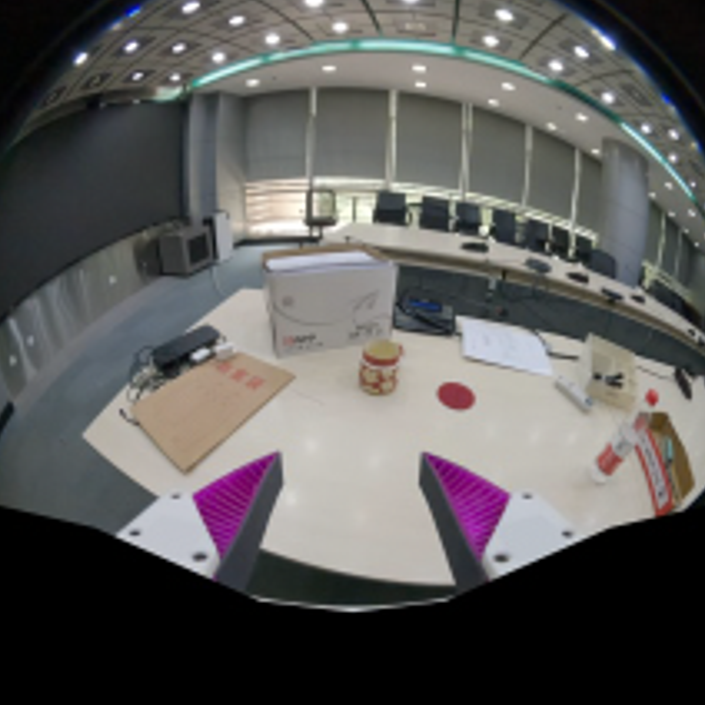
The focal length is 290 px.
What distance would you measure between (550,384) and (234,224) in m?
4.98

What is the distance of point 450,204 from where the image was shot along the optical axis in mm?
4420

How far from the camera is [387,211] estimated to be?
4.30 metres

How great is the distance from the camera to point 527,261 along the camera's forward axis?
1.78 m

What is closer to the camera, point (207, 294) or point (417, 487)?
point (417, 487)

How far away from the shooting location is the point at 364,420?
55.7 centimetres

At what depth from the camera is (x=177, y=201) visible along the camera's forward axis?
3.20m

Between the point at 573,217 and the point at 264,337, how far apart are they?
644.3 centimetres

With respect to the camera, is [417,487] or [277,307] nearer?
[417,487]

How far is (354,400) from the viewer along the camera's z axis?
1.979 ft

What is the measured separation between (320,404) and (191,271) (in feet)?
12.08

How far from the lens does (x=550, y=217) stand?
428.5cm

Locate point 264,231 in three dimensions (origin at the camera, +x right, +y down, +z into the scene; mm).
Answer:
(-1615, -2213, 4819)

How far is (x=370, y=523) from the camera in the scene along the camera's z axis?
0.38 m

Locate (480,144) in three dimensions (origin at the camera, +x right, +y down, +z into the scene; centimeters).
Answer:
(227.8, -368.9, 376.8)

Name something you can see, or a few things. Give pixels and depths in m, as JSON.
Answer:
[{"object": "white box", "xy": [327, 300], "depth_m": 0.674}, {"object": "red coaster", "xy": [457, 397], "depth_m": 0.620}, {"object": "small cup", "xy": [380, 367], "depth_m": 0.582}, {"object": "brown board", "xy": [211, 404], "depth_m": 0.561}]

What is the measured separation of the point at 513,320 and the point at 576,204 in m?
4.47
